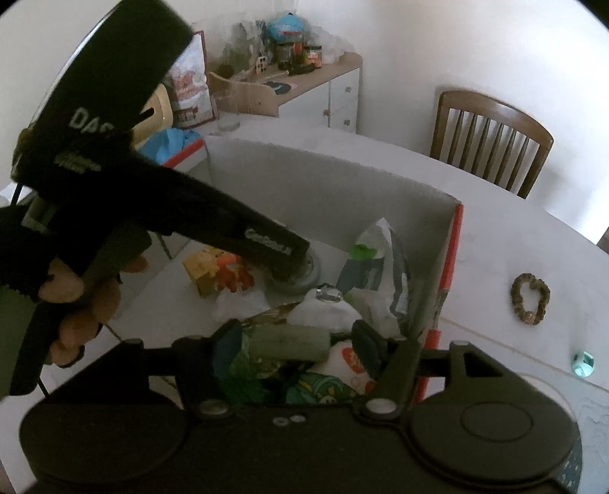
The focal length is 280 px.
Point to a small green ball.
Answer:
[582,363]

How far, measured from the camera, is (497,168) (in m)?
0.834

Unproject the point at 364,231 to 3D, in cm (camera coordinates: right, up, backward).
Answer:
(6.4, 2.8, -27.2)

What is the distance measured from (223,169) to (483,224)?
13.72 inches

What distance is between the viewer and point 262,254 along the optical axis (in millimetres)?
120

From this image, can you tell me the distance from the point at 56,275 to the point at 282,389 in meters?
0.147

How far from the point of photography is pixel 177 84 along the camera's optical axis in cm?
47.8

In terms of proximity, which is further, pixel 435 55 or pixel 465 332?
pixel 435 55

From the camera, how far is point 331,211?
0.278 m

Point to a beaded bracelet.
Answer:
(530, 298)

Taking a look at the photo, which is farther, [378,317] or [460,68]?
[460,68]

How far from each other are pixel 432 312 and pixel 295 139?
0.423 m

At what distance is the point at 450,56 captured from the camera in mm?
695

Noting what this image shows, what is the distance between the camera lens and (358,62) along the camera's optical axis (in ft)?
2.844

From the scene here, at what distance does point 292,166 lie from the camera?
265 millimetres

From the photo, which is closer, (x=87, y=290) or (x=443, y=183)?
(x=87, y=290)

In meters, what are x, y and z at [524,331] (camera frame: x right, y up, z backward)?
(0.247, -0.078, -0.229)

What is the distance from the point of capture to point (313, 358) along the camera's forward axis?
0.570 feet

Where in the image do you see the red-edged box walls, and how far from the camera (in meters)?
[449,266], 0.161 meters

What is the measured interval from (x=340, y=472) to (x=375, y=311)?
0.540ft

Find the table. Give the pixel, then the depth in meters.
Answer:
[495,235], 0.319 meters

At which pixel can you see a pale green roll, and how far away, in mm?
(289, 341), 177 mm
